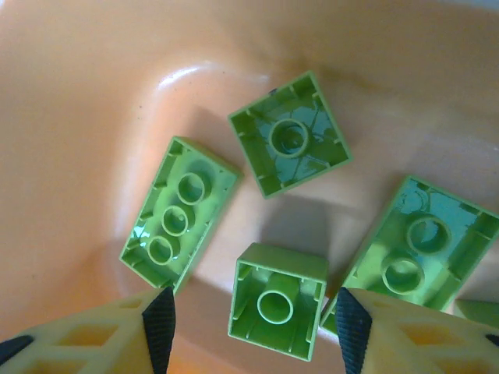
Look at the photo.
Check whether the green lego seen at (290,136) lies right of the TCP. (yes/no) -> Yes.
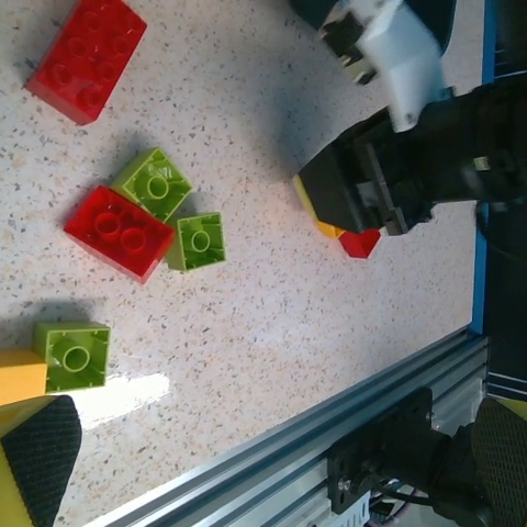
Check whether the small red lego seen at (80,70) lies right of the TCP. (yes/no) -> No.
